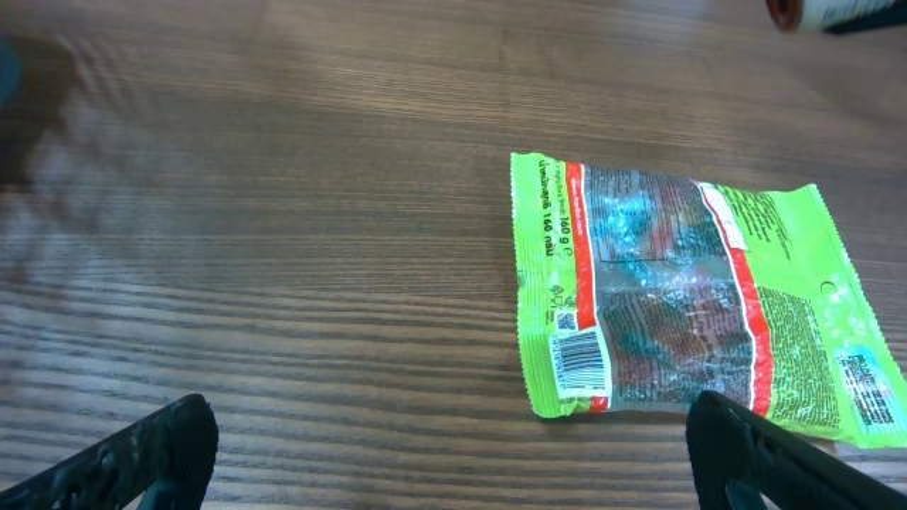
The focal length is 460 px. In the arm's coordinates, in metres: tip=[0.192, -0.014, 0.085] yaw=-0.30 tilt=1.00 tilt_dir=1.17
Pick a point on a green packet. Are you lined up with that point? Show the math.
Green packet: pixel (690, 292)
Where the gripper would land, going straight down: (412, 469)
Error right in the picture ≈ 0.122 m
Error up in the picture ≈ 0.073 m
Picture right, in the arm's axes = (cos(yaw), sin(yaw)) = (cos(-0.30), sin(-0.30)) = (0.955, -0.296)
Picture up, in the arm's axes = (-sin(yaw), cos(yaw)) = (0.296, 0.955)
Move = error right × picture right + error up × picture up = 0.122 × (0.955, -0.296) + 0.073 × (0.296, 0.955) = (0.138, 0.034) m
New position = tip + move = (0.192, -0.014) + (0.138, 0.034) = (0.330, 0.020) m
Length of the move = √(0.138² + 0.034²) = 0.142 m
Lined up (within 0.02 m)? 0.142 ≥ 0.02, so no
